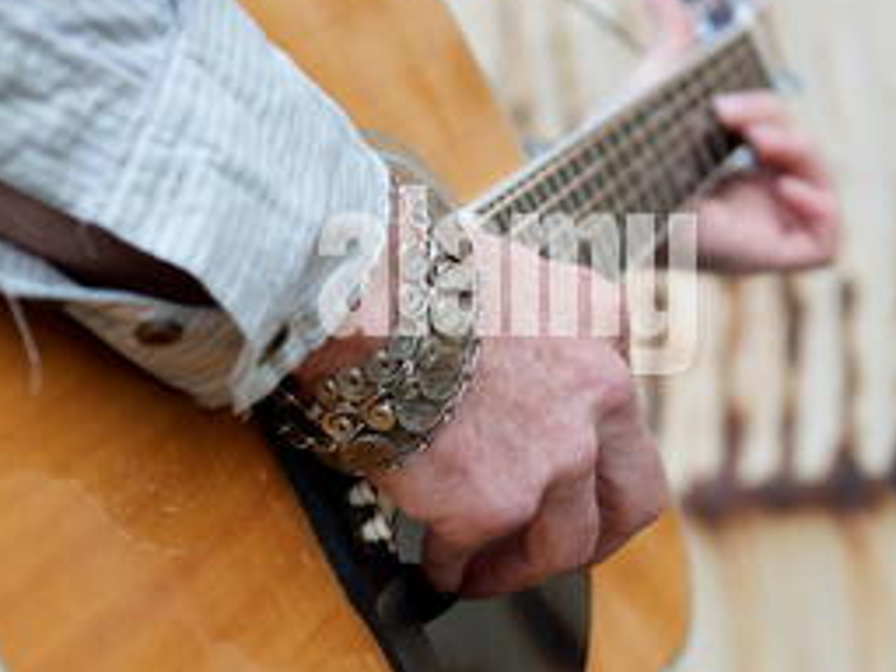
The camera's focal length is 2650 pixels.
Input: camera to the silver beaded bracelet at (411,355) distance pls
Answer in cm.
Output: 67.0
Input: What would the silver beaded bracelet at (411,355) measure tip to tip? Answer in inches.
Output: 2.8
